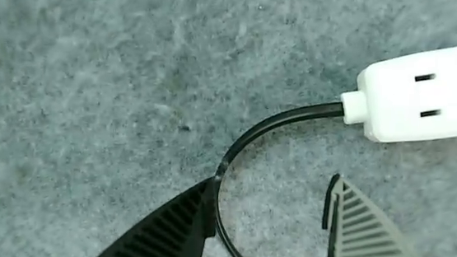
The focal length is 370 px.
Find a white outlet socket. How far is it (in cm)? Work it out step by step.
Location: (432, 100)
Endpoints: (417, 53), (428, 139)
Size in pixels = sqrt((428 - 417)^2 + (139 - 53)^2) = 87 px
Physical size: about 2.8 cm
Distance from the camera = focal length * physical size / size in pixels = 370 * 2.8 / 87 = 11.9 cm
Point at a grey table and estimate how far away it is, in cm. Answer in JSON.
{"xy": [95, 59], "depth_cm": 14.7}
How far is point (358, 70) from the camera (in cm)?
13.9
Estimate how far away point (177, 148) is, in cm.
15.5
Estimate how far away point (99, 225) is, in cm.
17.1
